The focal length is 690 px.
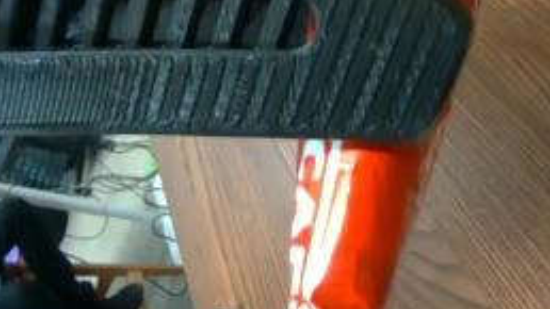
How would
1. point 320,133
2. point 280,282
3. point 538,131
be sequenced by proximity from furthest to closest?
1. point 280,282
2. point 538,131
3. point 320,133

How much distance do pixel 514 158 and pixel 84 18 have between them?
322mm

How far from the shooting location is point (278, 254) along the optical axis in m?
0.552

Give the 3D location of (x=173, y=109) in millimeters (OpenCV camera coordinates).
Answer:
(-11, -5, 76)

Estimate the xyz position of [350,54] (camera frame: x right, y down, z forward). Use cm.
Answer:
(0.8, -1.0, 7.1)

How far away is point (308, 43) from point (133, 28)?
0.071ft

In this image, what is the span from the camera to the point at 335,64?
0.236 ft

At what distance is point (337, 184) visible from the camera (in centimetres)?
7.8

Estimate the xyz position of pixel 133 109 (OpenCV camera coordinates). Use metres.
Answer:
(-0.015, -0.005, 0.076)

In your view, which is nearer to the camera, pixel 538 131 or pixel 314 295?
pixel 314 295

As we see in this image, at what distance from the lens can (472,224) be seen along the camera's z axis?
0.381m

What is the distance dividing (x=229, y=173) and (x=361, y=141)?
1.930 ft

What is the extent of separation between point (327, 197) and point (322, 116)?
0.010 meters

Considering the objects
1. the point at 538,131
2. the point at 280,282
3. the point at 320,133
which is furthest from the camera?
the point at 280,282

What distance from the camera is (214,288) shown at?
0.632 meters

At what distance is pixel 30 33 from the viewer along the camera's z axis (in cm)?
8.5

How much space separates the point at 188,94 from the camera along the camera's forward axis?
0.076 meters

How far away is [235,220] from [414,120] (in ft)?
1.835

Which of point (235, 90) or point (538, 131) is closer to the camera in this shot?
point (235, 90)

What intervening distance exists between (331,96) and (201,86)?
0.046 feet

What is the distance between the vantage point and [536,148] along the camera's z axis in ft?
1.164

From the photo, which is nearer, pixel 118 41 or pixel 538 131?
pixel 118 41

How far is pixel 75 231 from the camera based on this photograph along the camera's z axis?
3191 millimetres
